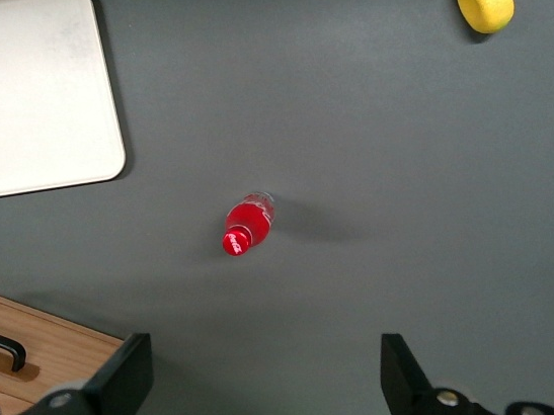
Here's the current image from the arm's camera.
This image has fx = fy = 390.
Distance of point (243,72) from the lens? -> 54.5 centimetres
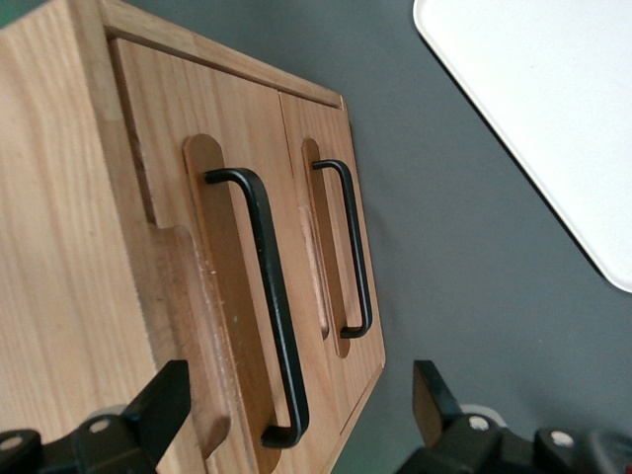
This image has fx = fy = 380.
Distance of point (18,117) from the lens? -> 17.8 centimetres
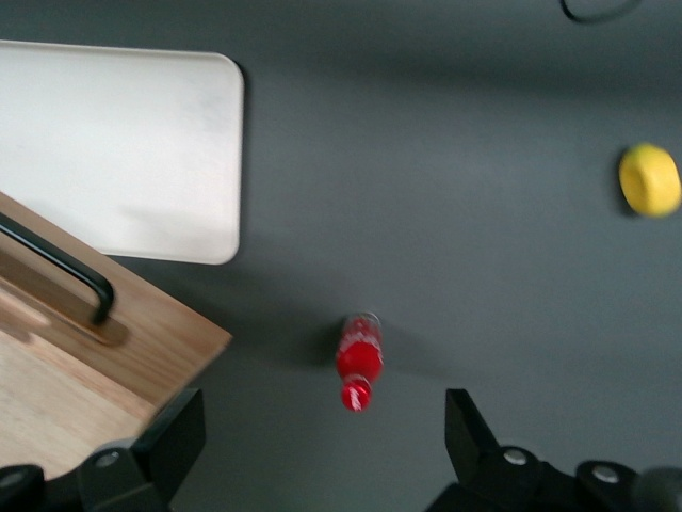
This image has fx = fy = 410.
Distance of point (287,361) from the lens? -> 59.5 centimetres
